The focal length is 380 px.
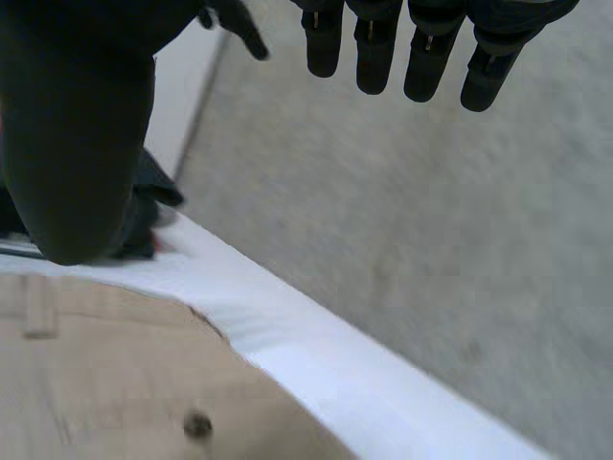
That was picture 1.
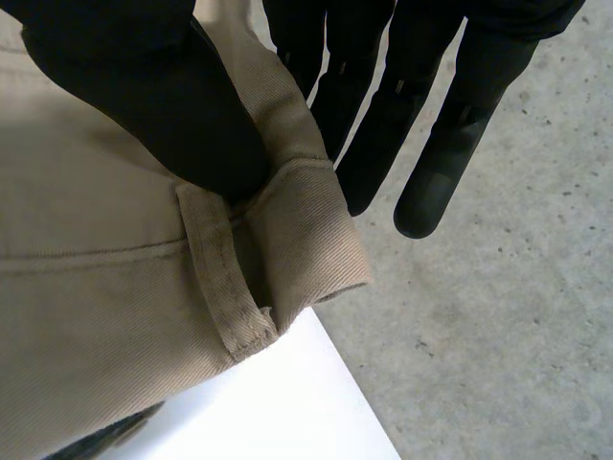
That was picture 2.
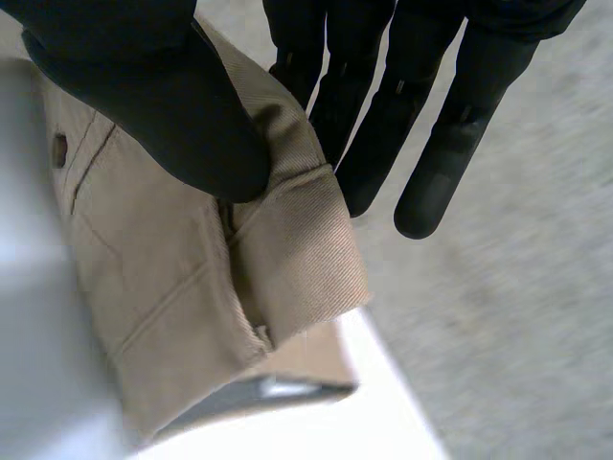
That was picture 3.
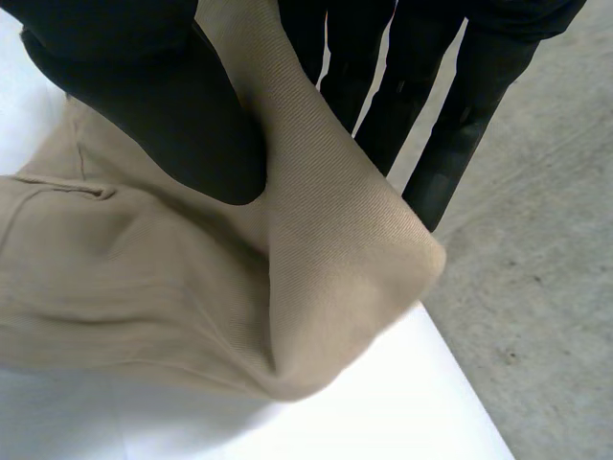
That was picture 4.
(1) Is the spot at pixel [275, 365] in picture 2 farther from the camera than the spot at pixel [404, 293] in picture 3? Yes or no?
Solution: no
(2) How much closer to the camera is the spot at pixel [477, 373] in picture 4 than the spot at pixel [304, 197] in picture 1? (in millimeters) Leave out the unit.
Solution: 179
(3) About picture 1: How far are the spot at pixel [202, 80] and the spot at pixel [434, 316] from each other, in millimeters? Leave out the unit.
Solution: 752
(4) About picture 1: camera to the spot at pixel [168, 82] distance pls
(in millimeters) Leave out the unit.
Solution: 901
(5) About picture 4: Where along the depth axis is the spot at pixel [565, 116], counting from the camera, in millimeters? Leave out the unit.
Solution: 552
